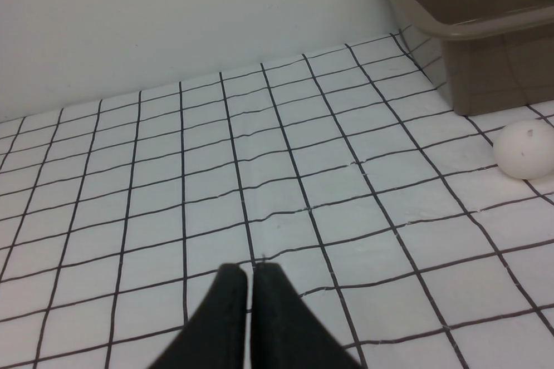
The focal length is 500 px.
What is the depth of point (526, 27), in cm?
34.2
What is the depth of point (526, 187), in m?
0.343
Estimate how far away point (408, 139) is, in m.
0.413
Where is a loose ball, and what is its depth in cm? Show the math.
Location: (528, 149)
Edges: (524, 120), (532, 179)
Size in pixels = sqrt((532 - 524)^2 + (179 - 120)^2) = 60 px
True size ≈ 4.0 cm
Distance = focal length * true size / size in pixels = 500 * 4.0 / 60 = 33.3 cm
